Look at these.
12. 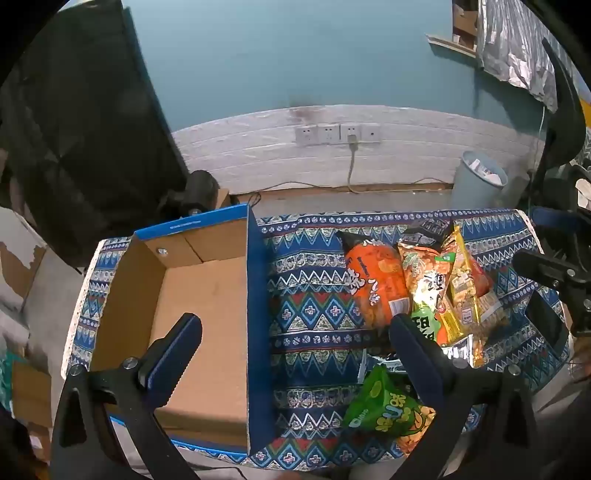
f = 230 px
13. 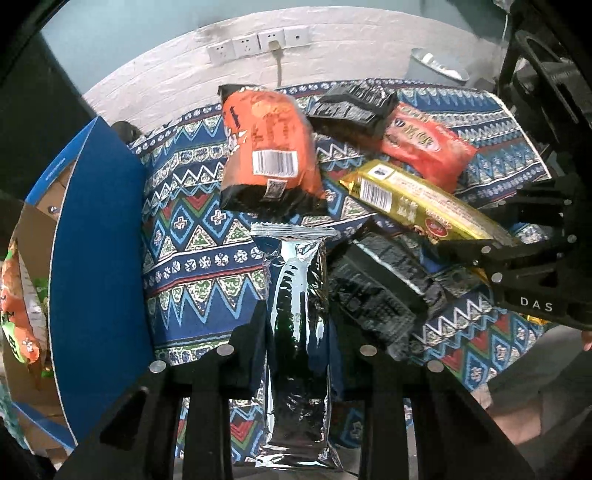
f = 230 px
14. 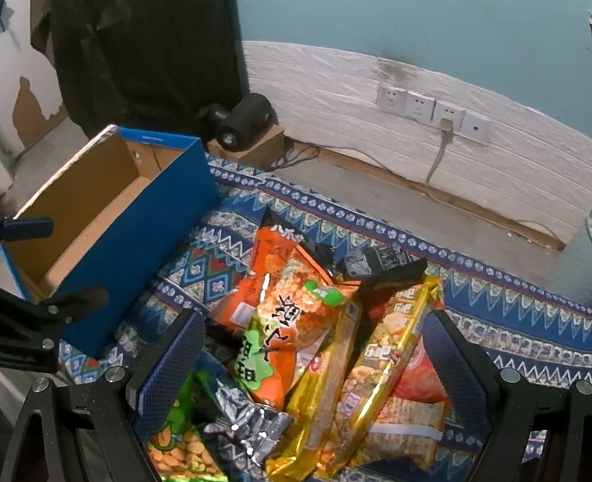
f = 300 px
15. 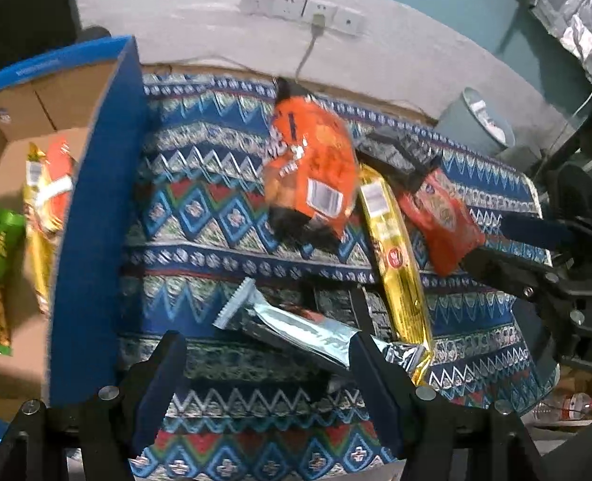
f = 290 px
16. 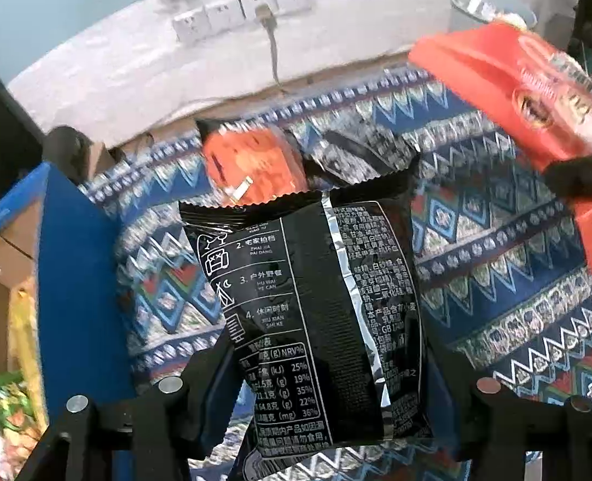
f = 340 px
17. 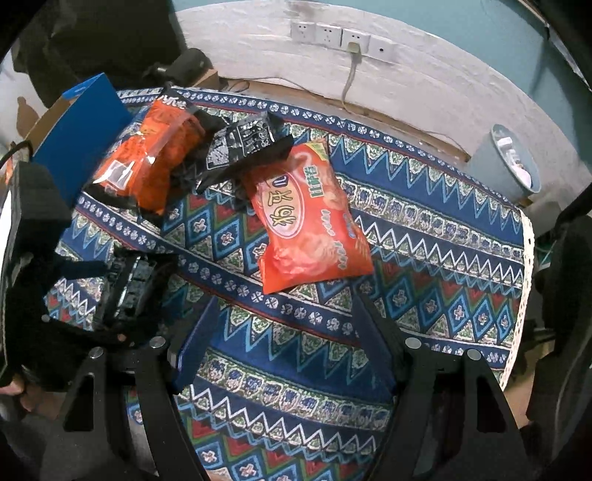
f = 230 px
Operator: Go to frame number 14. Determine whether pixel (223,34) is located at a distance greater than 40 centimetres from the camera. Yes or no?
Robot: yes
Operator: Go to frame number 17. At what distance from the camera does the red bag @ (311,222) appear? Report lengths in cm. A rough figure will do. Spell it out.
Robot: eighteen centimetres
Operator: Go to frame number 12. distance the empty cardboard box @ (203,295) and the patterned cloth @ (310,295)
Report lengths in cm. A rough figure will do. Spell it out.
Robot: eighteen centimetres
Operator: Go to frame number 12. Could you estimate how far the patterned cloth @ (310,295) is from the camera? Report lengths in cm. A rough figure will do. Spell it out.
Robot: thirty-two centimetres
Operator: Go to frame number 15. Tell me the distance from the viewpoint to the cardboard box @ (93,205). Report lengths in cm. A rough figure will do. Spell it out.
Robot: fourteen centimetres
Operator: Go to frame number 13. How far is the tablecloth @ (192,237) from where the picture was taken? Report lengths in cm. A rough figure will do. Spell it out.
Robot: nineteen centimetres
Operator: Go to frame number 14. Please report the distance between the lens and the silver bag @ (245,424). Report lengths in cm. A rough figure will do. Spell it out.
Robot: twenty centimetres
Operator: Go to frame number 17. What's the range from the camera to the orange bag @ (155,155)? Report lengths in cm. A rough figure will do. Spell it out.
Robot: eighteen centimetres
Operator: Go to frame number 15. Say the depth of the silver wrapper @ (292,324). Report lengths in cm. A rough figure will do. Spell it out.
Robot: nineteen centimetres
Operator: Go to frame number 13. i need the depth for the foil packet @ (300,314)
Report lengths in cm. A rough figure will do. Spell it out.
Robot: ten centimetres
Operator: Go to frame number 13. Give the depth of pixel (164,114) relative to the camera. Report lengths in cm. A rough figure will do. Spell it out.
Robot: sixty-six centimetres
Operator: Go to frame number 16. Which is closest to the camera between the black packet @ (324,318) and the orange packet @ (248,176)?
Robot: the black packet
